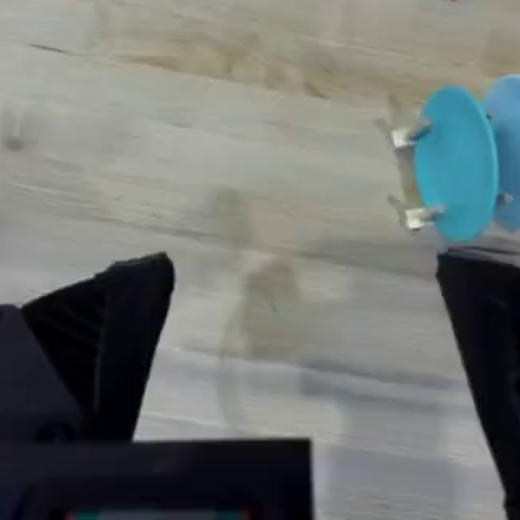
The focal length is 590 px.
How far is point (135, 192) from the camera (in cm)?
48.1
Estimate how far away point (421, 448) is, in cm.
47.9
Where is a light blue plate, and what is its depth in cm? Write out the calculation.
Position in the image: (456, 154)
Endpoints: (455, 87), (455, 240)
Size in the image = 240 - 87 = 153 px
Actual size ≈ 11.3 cm
Distance from the camera = focal length · actual size / size in the image = 590 · 11.3 / 153 = 43.6 cm
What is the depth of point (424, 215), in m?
0.47
